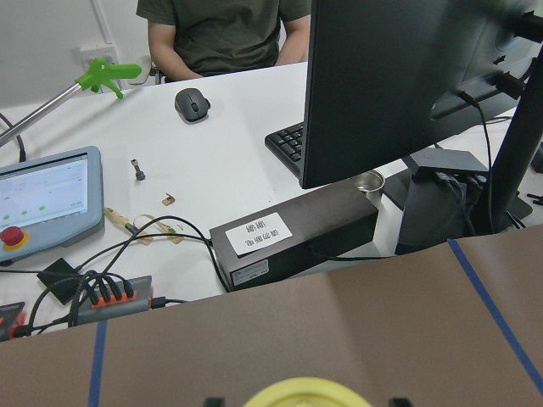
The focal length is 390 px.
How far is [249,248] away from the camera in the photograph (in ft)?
1.691

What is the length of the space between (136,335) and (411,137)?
0.400 m

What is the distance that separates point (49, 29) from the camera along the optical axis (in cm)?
192.7

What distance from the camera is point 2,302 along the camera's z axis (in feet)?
1.817

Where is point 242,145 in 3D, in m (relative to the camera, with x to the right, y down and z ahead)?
(-0.060, -0.113, 0.780)

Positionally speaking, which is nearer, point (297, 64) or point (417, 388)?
point (417, 388)

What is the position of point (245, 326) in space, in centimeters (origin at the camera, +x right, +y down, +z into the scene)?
(-2.8, 12.8, 40.2)

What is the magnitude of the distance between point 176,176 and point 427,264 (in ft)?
1.534

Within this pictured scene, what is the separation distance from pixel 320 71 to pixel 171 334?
0.298 meters

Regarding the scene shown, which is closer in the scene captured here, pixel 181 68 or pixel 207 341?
pixel 207 341

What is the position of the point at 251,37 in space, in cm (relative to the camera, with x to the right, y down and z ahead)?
(-6.6, -51.4, 122.4)

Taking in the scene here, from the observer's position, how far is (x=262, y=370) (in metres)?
0.371

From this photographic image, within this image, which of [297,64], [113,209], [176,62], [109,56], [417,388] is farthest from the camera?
[109,56]

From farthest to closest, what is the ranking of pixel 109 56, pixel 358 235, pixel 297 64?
pixel 109 56 > pixel 297 64 > pixel 358 235

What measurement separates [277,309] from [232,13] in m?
1.019

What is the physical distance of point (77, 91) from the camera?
81.4 centimetres

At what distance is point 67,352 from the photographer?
39.2cm

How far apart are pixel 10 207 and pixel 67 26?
166.2 centimetres

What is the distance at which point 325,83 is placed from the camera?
380mm

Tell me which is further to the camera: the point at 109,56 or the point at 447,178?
the point at 109,56

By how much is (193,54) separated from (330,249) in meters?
0.917

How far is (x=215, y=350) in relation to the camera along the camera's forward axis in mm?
386

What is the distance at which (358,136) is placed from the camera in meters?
0.456
